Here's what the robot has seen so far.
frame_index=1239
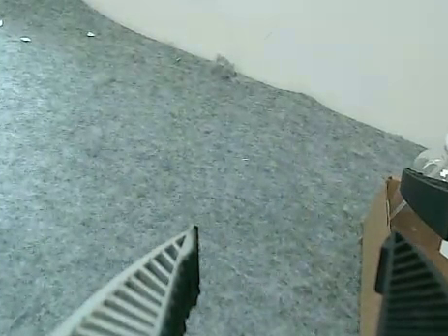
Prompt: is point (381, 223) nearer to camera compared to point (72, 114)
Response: Yep

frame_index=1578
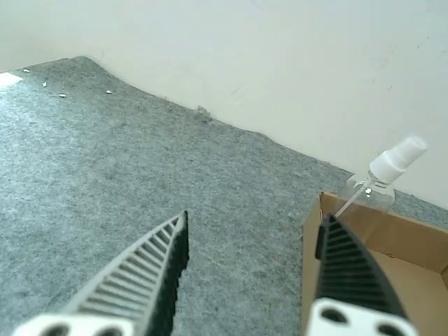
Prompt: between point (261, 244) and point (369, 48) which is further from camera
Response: point (369, 48)

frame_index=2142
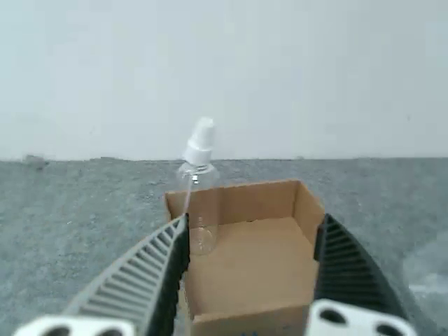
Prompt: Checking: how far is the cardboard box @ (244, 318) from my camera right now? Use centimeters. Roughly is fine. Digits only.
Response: 21

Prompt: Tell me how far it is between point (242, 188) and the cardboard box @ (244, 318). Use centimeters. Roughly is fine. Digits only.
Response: 16

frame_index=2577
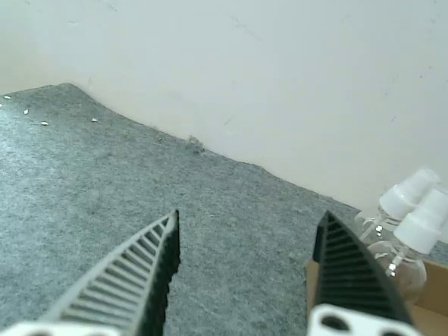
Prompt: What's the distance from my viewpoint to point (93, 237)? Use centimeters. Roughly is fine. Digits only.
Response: 31

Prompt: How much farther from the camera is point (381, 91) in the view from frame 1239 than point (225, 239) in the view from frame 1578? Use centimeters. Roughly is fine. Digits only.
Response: 14

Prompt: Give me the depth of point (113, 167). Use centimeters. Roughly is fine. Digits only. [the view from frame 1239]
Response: 34

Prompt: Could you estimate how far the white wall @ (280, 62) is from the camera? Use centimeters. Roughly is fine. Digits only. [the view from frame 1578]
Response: 44

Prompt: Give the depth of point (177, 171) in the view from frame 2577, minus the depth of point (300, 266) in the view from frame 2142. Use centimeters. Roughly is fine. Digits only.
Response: 11

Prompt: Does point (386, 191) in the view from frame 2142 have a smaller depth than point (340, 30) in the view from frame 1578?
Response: Nope

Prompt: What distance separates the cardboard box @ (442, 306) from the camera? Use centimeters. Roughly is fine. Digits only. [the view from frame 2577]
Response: 33

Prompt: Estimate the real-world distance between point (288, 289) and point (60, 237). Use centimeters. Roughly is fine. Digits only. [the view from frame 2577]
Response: 21

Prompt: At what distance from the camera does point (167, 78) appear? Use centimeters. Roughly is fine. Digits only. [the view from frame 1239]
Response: 47

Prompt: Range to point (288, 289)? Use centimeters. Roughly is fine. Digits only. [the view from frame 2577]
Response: 31

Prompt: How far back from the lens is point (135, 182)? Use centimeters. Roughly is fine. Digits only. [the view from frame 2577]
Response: 40

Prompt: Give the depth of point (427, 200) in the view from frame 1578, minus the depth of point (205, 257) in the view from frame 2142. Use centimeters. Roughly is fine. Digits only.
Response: 13

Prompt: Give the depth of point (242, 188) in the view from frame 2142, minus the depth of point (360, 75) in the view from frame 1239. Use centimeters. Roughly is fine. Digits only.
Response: -10

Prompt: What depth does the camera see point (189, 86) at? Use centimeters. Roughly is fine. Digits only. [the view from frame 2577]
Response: 48

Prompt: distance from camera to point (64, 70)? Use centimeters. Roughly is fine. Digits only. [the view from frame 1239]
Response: 44

